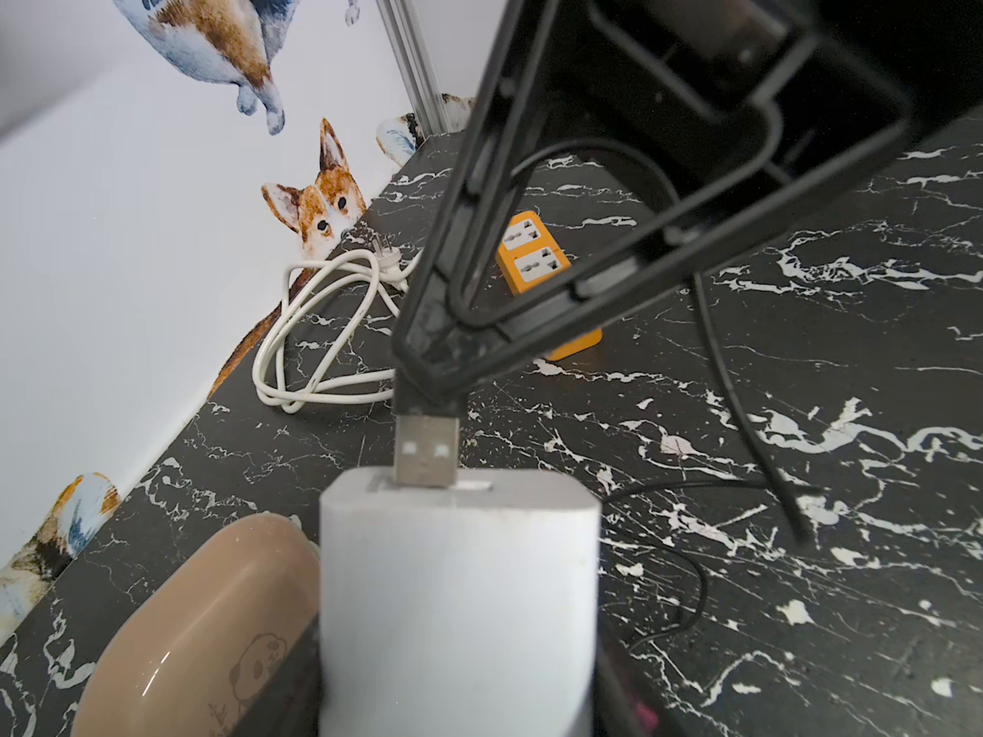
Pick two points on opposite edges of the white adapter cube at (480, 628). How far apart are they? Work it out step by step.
True size: about 4.5 cm
Edges: (320, 627), (595, 629)
Size in pixels = sqrt((595 - 320)^2 + (629 - 627)^2) = 275 px
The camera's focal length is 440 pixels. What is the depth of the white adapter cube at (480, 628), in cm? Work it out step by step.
Distance = focal length * true size / size in pixels = 440 * 4.5 / 275 = 7.2 cm
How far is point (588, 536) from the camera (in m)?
0.072
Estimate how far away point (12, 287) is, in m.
0.369
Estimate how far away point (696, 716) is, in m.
0.207
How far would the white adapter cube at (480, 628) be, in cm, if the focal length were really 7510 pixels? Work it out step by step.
Distance = focal length * true size / size in pixels = 7510 * 4.5 / 275 = 122.9 cm
